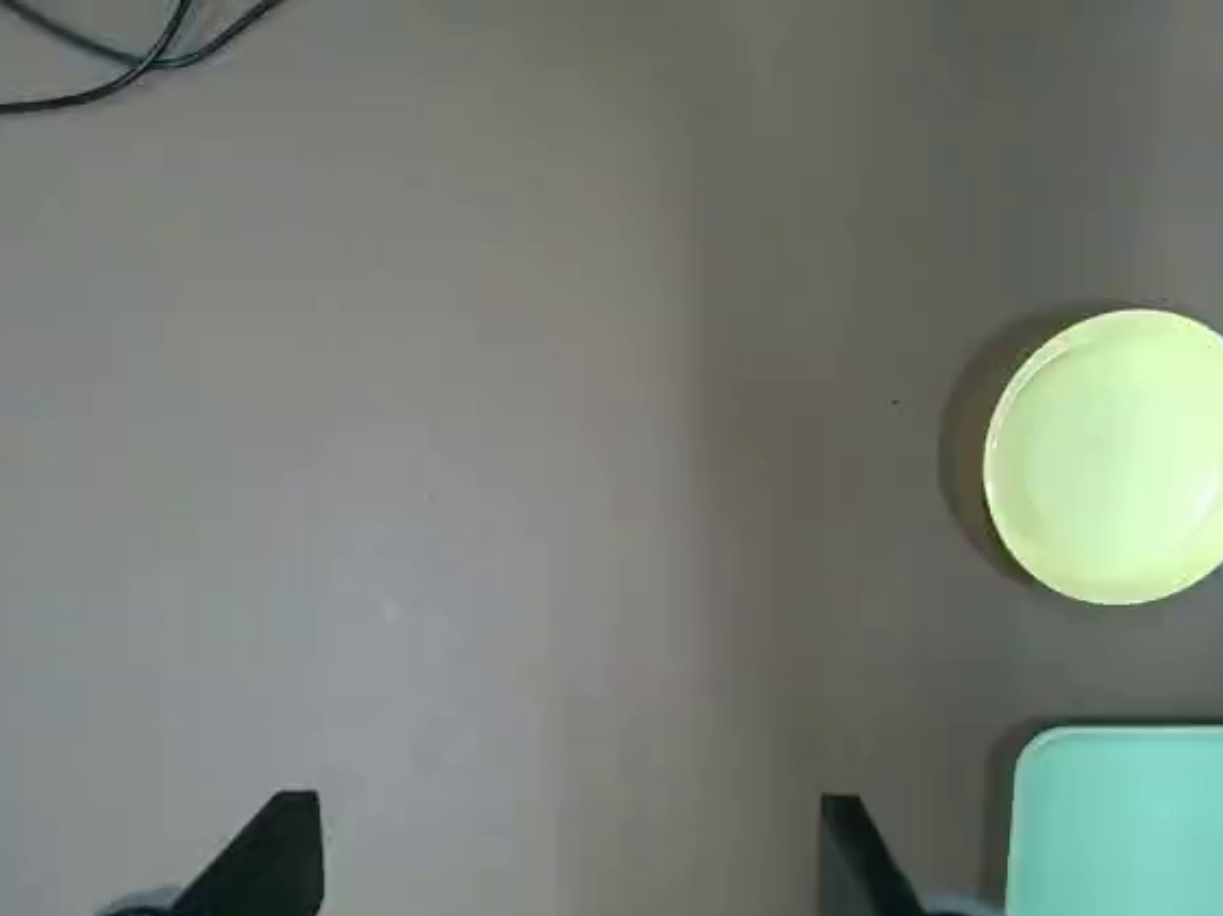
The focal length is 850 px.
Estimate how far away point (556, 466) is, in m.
0.54
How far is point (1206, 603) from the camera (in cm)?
56.0
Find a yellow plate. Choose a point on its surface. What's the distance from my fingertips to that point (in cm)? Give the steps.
Where the fingertips would meet: at (575, 808), depth ≈ 15.6 cm
Yellow plate: at (1128, 451), depth ≈ 54.3 cm
Forward = object depth - fingertip depth = 54.3 - 15.6 = 38.7 cm
Right of the fingertips ≈ 33.8 cm
Down from the fingertips ≈ -10.4 cm
Total distance = √(forward² + right² + down²) = √(38.7² + 33.8² + (-10.4)²) = 52.4 cm
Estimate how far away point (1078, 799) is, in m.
0.57
